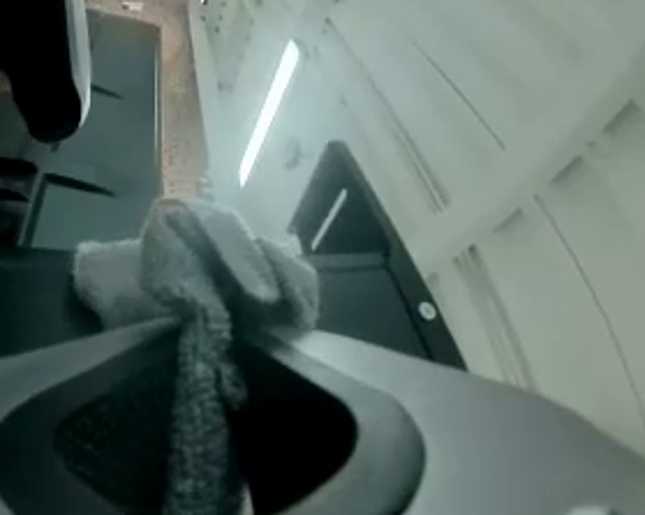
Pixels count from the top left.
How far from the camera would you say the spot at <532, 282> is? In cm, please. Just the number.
117.7
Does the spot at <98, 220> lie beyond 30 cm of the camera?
no
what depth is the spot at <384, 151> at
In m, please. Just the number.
1.748
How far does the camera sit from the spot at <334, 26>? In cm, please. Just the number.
197.0
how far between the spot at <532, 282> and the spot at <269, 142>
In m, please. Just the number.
1.587
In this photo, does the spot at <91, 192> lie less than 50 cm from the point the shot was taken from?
yes
